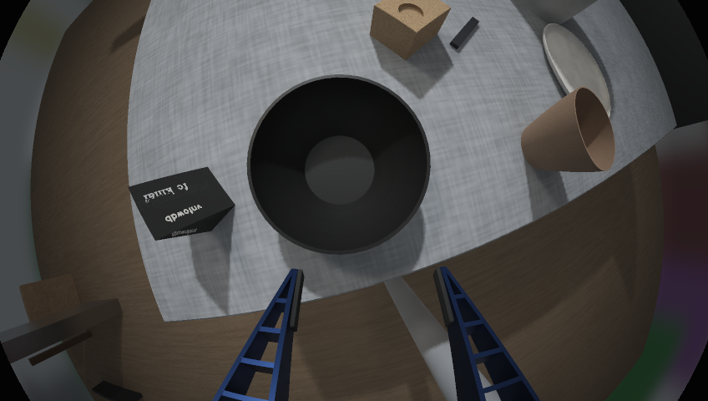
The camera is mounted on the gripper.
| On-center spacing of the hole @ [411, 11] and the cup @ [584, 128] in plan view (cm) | 18.5 |
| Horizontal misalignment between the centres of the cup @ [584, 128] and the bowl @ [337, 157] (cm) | 21.5 |
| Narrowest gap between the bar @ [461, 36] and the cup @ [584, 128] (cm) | 11.0 |
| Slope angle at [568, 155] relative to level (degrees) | 84 |
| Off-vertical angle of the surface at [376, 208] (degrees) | 39 |
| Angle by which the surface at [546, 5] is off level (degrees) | 84 |
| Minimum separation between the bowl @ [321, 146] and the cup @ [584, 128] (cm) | 12.1 |
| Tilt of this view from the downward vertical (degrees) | 3 |
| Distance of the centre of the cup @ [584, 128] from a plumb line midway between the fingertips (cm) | 21.9 |
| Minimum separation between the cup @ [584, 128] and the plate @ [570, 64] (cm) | 8.3 |
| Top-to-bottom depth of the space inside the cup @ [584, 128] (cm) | 7.9 |
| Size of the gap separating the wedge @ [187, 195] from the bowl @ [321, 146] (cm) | 5.1 |
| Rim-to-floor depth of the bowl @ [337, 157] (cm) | 4.6 |
